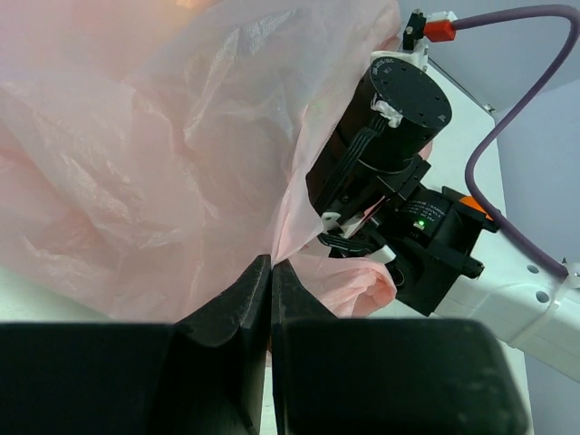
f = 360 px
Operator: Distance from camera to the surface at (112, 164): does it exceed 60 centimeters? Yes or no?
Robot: no
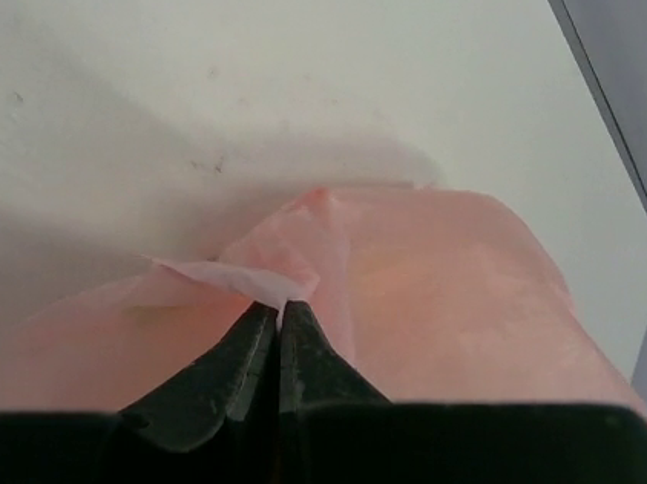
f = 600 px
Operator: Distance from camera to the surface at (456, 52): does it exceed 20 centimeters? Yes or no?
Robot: yes
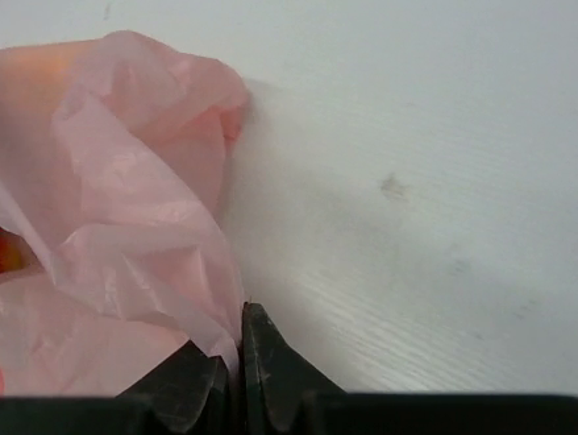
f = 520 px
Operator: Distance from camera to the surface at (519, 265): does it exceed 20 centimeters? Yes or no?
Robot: yes
